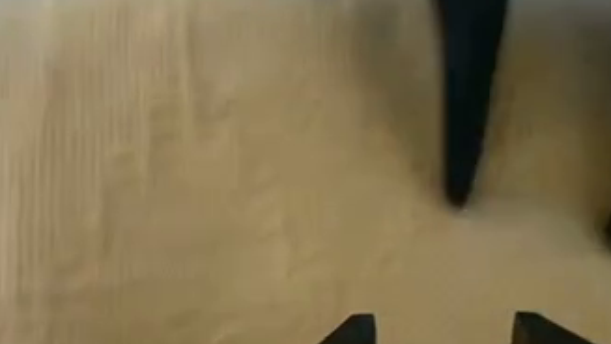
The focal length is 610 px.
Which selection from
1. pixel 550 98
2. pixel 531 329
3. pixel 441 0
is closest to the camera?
pixel 531 329

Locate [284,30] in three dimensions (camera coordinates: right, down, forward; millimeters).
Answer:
(-5, -39, 177)

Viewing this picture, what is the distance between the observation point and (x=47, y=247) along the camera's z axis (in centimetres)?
15.6

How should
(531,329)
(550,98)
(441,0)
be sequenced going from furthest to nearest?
(550,98)
(441,0)
(531,329)

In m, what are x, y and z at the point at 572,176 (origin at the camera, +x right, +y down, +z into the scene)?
(0.071, 0.001, 0.155)

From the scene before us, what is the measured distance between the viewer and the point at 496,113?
164 mm

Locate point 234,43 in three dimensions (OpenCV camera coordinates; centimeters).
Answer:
(-1.9, -3.5, 17.5)

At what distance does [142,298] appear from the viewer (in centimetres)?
14.9

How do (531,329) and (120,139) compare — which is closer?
(531,329)

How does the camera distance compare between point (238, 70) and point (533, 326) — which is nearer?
point (533, 326)

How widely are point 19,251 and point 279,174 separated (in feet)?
0.218

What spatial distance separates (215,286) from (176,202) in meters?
0.024

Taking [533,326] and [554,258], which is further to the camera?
[554,258]

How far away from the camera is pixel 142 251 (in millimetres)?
153

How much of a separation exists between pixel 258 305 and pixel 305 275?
0.044 feet

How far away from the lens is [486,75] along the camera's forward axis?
135 mm

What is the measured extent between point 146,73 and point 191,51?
13 millimetres

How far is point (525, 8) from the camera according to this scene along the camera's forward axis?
0.175 meters

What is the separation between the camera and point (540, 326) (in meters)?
0.089

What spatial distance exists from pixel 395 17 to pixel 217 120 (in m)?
0.059

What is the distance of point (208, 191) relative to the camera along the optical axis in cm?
15.8

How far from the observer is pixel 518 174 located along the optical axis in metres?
0.157

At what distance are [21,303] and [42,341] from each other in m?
0.011
